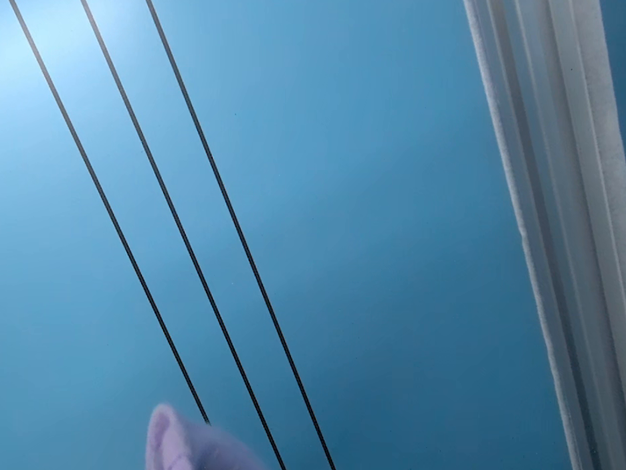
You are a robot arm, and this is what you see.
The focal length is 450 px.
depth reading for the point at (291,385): 33.6 centimeters
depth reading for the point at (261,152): 29.5 centimeters
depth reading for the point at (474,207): 35.6 centimeters
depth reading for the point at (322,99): 30.2 centimeters
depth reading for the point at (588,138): 32.6 centimeters
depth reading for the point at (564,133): 32.7 centimeters
